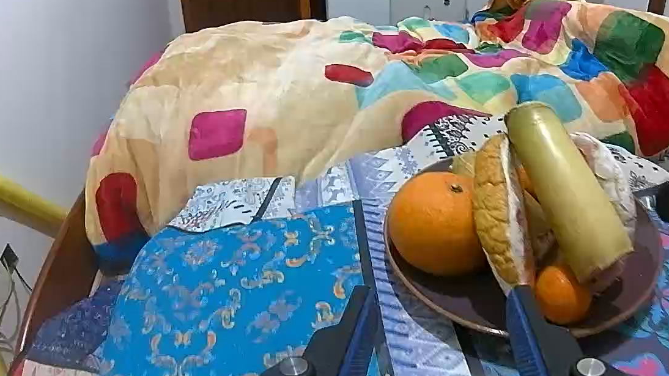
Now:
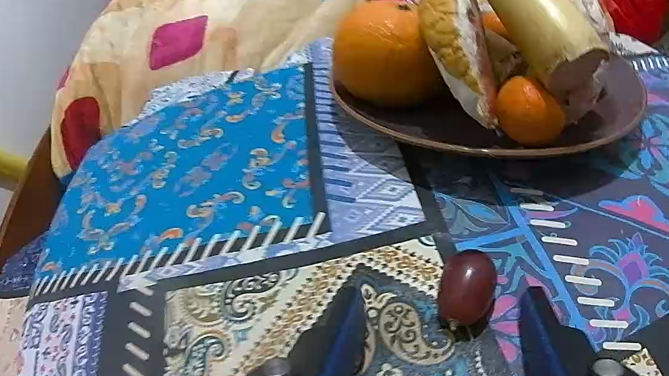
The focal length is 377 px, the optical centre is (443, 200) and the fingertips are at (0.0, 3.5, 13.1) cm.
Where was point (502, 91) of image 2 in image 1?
[541, 279]
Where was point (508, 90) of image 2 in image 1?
[546, 280]
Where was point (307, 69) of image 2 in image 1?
[356, 209]
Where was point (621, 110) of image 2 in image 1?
[639, 273]
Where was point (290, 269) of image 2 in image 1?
out of view
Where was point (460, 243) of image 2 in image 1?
out of view
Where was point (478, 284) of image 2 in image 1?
out of view
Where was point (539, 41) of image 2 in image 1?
[576, 243]
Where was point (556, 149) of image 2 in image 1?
[582, 330]
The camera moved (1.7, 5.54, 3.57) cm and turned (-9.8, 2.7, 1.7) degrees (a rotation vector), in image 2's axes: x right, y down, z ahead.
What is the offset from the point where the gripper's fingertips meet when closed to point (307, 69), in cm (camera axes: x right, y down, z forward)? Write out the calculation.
Same point in image 1: (356, 209)
Lens distortion: too large to triangulate
Estimated depth ≈ 24.4 cm
Right of the camera ≈ -9.7 cm
Down from the camera ≈ -9.3 cm
From the fingertips = (right, down, depth) − fingertips = (-9.7, -9.3, 24.4) − (0.0, 3.5, 13.1) = (-9.7, -12.8, 11.3) cm
Between the fingers? no
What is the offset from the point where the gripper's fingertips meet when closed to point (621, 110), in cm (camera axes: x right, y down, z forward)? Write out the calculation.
Same point in image 1: (639, 273)
Lens distortion: too large to triangulate
Estimated depth ≈ 18.9 cm
Right of the camera ≈ 9.9 cm
Down from the camera ≈ -5.0 cm
From the fingertips = (right, down, depth) − fingertips = (9.9, -5.0, 18.9) − (0.0, 3.5, 13.1) = (9.9, -8.5, 5.8) cm
Between the fingers? no
